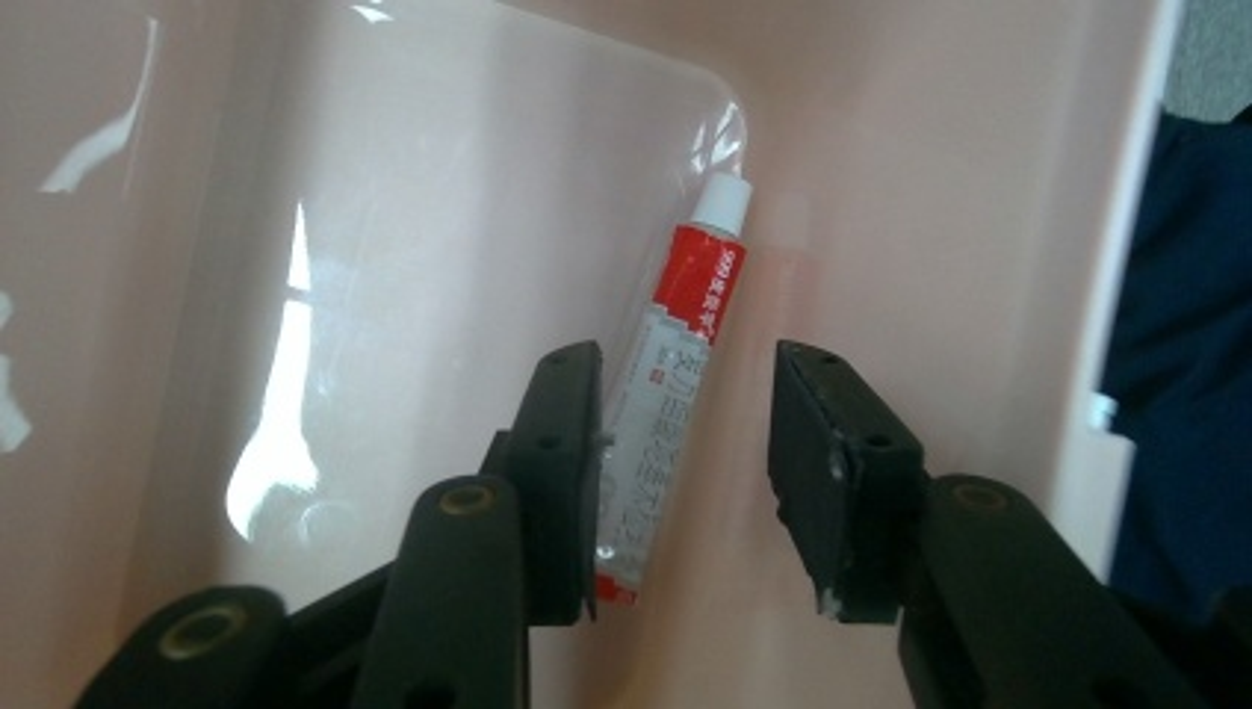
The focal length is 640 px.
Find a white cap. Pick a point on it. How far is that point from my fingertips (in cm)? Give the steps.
Where the fingertips would meet: at (680, 397), depth ≈ 11.4 cm
White cap: at (719, 214), depth ≈ 18.2 cm
Ahead = object depth - fingertip depth = 18.2 - 11.4 = 6.8 cm
Right of the fingertips ≈ 1.7 cm
Down from the fingertips ≈ -4.7 cm
Straight-line distance = √(ahead² + right² + down²) = √(6.8² + 1.7² + (-4.7)²) = 8.4 cm
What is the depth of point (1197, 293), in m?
0.274
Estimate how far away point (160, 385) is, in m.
0.164
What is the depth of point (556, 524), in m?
0.075
